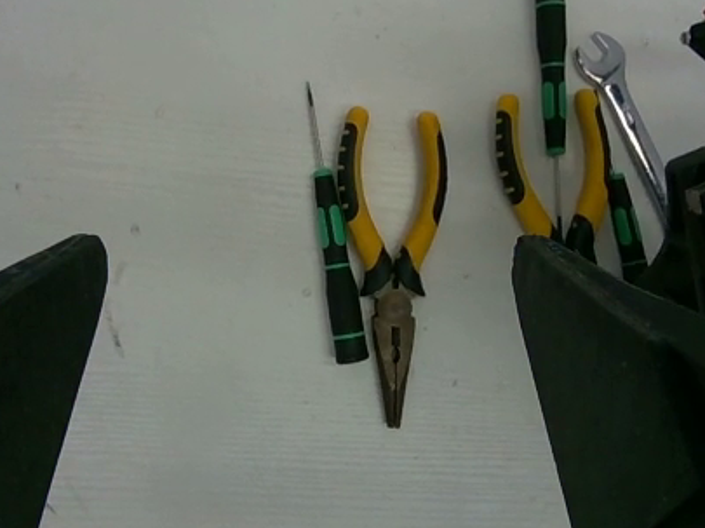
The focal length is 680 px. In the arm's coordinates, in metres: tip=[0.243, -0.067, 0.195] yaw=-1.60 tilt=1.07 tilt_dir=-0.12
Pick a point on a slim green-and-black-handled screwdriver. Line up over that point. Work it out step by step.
Slim green-and-black-handled screwdriver: at (342, 295)
Spot straight below the gripper: (264, 277)
Offset right in the picture ≈ 0.037 m
Offset up in the picture ≈ -0.009 m
Picture right, in the arm's axes = (cos(yaw), sin(yaw)) = (cos(-1.60), sin(-1.60)) = (-0.029, -1.000)
Picture up, in the arm's axes = (-sin(yaw), cos(yaw)) = (1.000, -0.029)
Move = offset right × picture right + offset up × picture up = 0.037 × (-0.029, -1.000) + (-0.009) × (1.000, -0.029) = (-0.010, -0.037) m
Target = tip + move = (0.243, -0.067) + (-0.010, -0.037) = (0.233, -0.104) m
Length of the move = √((-0.010)² + (-0.037)²) = 0.038 m
Lined up before the move (within 0.02 m)? 0.038 ≥ 0.02, so no
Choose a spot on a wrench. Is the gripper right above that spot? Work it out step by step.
Wrench: at (604, 70)
Spot straight below the gripper: (264, 277)
Offset right in the picture ≈ 0.189 m
Offset up in the picture ≈ 0.114 m
Picture right, in the arm's axes = (cos(yaw), sin(yaw)) = (cos(-1.60), sin(-1.60)) = (-0.029, -1.000)
Picture up, in the arm's axes = (-sin(yaw), cos(yaw)) = (1.000, -0.029)
Move = offset right × picture right + offset up × picture up = 0.189 × (-0.029, -1.000) + 0.114 × (1.000, -0.029) = (0.109, -0.192) m
Target = tip + move = (0.243, -0.067) + (0.109, -0.192) = (0.352, -0.259) m
Length of the move = √(0.109² + (-0.192)²) = 0.221 m
Lined up (within 0.02 m)? 0.221 ≥ 0.02, so no
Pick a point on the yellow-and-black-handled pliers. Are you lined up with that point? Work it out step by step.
Yellow-and-black-handled pliers: at (594, 175)
Spot straight below the gripper: (264, 277)
Offset right in the picture ≈ 0.176 m
Offset up in the picture ≈ 0.053 m
Picture right, in the arm's axes = (cos(yaw), sin(yaw)) = (cos(-1.60), sin(-1.60)) = (-0.029, -1.000)
Picture up, in the arm's axes = (-sin(yaw), cos(yaw)) = (1.000, -0.029)
Move = offset right × picture right + offset up × picture up = 0.176 × (-0.029, -1.000) + 0.053 × (1.000, -0.029) = (0.048, -0.178) m
Target = tip + move = (0.243, -0.067) + (0.048, -0.178) = (0.291, -0.245) m
Length of the move = √(0.048² + (-0.178)²) = 0.184 m
Lined up (within 0.02 m)? 0.184 ≥ 0.02, so no
